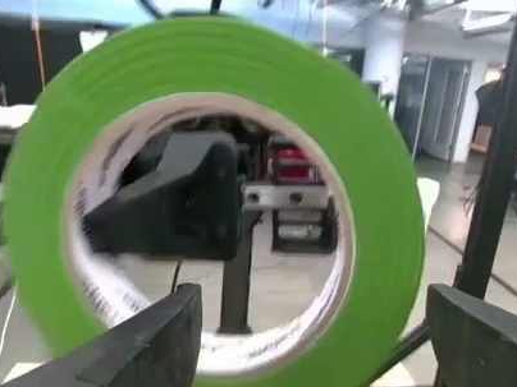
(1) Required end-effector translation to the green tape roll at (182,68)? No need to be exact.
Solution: left 1 inch; up 2 inches; forward 1 inch
